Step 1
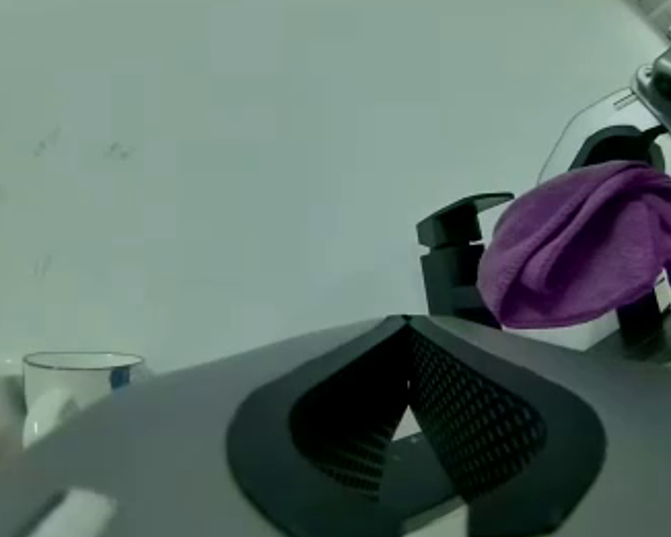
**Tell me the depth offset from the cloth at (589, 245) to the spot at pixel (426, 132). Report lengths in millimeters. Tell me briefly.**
Around 222 millimeters, I think.

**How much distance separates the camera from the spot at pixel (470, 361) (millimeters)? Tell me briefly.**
Roughly 77 millimeters.

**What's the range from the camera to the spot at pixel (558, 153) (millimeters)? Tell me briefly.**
Looks like 153 millimeters.

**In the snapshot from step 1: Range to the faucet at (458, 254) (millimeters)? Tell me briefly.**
Maybe 230 millimeters.

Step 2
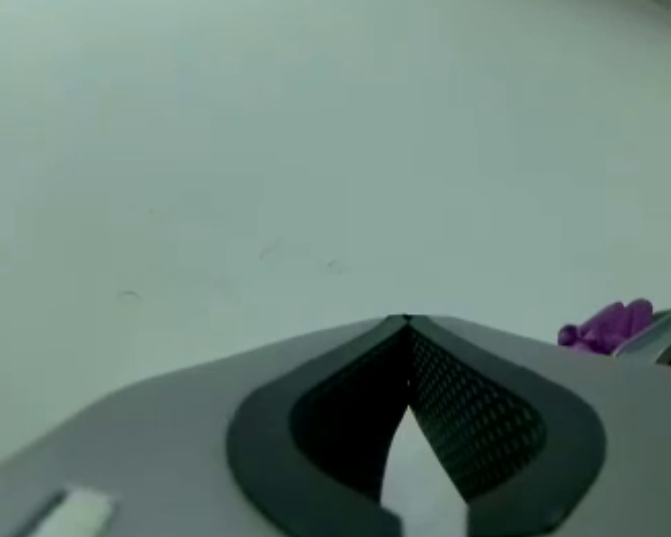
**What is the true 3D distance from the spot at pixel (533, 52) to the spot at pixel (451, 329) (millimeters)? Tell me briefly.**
The distance is about 725 millimeters.

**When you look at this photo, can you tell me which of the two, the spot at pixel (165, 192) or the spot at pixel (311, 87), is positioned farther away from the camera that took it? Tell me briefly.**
The spot at pixel (311, 87), I'd say.

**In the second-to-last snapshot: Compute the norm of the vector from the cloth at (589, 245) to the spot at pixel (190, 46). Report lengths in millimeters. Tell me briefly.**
Estimated: 371 millimeters.

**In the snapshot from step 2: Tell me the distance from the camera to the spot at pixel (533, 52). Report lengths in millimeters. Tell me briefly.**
Somewhere near 474 millimeters.

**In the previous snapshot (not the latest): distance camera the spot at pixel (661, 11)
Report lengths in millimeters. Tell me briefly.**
Depth: 1209 millimeters.

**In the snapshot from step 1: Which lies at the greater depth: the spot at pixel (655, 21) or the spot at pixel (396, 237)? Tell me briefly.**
Looks like the spot at pixel (655, 21).

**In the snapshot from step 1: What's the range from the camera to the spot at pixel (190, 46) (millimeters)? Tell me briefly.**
About 259 millimeters.

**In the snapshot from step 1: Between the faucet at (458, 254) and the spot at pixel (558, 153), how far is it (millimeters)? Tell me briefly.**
About 107 millimeters.

